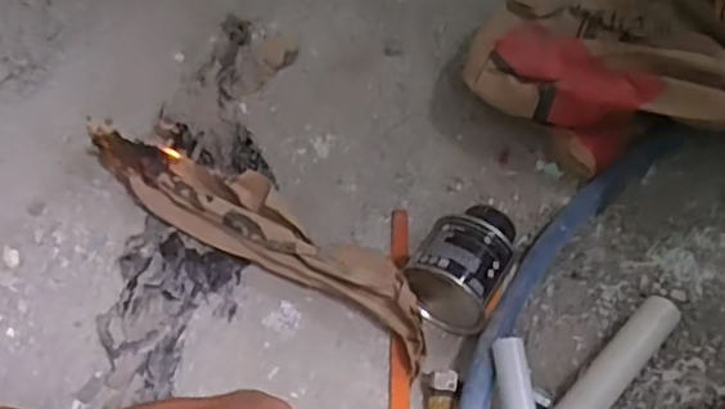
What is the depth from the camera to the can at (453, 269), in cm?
50.9
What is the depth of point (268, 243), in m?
0.506
